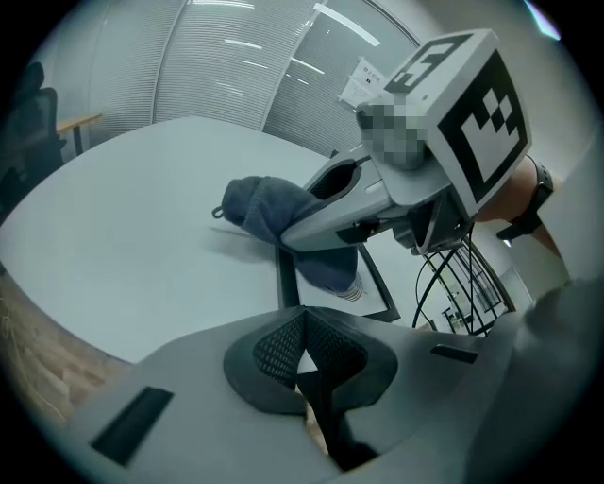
Q: Estimate how far pixel <185, 216> lies from the cloth @ <262, 211> in the physical scene. Answer in cm. Answer in JSON.
A: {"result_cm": 9.4}
Q: what is distance of the cloth @ <262, 211> to the camera
Answer in cm. Answer in JSON.
A: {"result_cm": 12.3}
Q: What's farther from the viewpoint: pixel <419, 286> or pixel <213, 248>? Answer in JSON.
A: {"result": "pixel <419, 286>"}
Q: How far back from the lens is pixel <211, 219> (cm)? Answer in JSON.
A: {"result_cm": 14.4}
